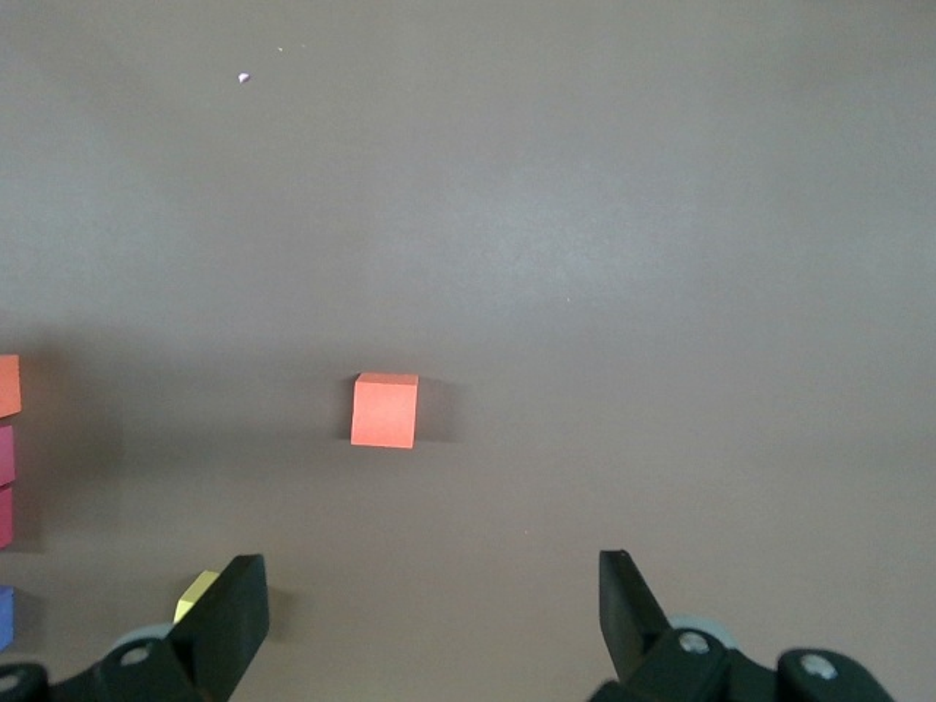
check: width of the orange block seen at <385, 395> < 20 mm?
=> No
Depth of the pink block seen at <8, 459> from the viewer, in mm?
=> 577 mm
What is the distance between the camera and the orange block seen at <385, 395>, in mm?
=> 538 mm
